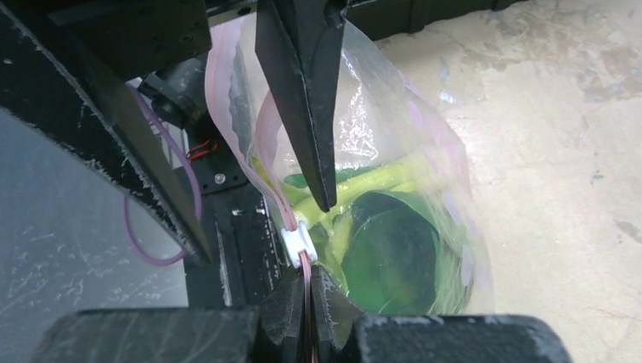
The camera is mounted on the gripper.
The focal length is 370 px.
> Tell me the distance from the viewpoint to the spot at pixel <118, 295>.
436 mm
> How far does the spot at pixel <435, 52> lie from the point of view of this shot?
498 mm
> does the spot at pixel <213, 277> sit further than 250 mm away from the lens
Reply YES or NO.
YES
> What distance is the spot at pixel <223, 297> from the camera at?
422 mm
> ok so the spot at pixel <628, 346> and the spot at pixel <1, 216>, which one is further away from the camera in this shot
the spot at pixel <1, 216>
